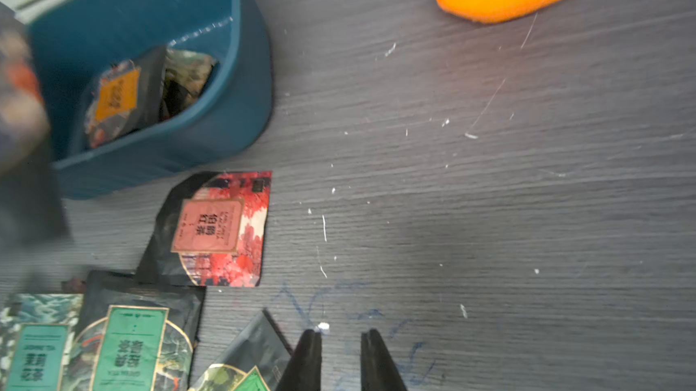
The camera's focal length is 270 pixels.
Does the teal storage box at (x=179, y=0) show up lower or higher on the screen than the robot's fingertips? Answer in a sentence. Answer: In the shot, the teal storage box at (x=179, y=0) appears higher than the robot's fingertips.
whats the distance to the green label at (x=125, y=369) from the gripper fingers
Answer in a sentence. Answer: From the fingertips, the distance to the green label at (x=125, y=369) comes to 0.168 m.
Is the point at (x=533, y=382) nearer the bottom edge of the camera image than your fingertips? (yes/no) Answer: Yes.
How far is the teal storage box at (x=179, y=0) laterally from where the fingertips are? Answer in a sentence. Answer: I need to move sideways to line up with the teal storage box, and the move is 0.152 m left.
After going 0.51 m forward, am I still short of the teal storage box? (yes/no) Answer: No
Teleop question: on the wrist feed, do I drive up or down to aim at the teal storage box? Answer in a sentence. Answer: To face the teal storage box head-on, the arm should shift in its camera frame up.
